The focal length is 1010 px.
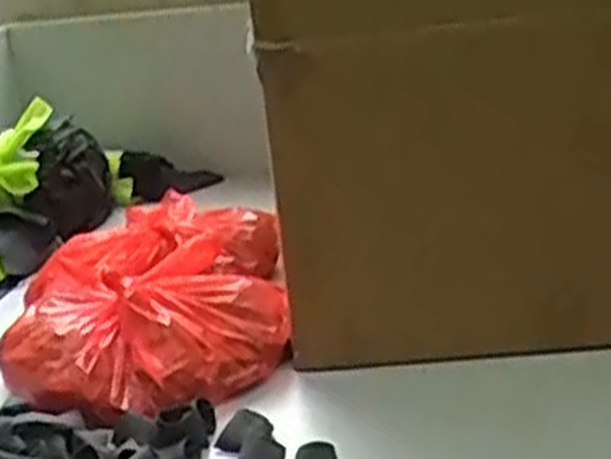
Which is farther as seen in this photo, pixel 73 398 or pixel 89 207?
pixel 89 207

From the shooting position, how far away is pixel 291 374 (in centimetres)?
91.3

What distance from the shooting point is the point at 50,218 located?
4.101ft

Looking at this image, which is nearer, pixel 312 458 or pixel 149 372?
pixel 312 458

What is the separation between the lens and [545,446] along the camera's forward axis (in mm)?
959

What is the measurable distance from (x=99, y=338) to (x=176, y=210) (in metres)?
0.286

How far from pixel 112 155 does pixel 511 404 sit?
720 millimetres

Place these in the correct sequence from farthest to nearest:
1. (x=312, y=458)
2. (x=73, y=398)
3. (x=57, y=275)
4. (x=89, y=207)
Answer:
(x=89, y=207), (x=57, y=275), (x=73, y=398), (x=312, y=458)

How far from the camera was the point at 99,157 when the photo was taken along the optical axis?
4.466ft

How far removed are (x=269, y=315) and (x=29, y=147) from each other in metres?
0.470

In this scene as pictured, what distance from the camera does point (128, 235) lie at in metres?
1.084

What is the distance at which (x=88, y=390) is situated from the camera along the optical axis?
0.876 metres

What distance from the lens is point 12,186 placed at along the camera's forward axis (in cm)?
124.2

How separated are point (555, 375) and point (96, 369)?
415 millimetres

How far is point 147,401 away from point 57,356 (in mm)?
100

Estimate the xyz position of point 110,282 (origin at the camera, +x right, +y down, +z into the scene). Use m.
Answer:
(-0.182, 0.049, 0.940)

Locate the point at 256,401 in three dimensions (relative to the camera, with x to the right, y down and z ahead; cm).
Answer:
(-4.3, 15.0, 87.9)

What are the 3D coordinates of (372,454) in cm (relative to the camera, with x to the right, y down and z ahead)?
(5.4, 18.2, 81.2)

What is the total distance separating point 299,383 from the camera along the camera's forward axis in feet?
2.980

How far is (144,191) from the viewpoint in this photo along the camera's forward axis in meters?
1.413

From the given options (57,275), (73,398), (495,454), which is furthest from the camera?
(57,275)

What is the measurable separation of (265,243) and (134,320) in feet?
0.742

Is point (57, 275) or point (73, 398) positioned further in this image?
point (57, 275)
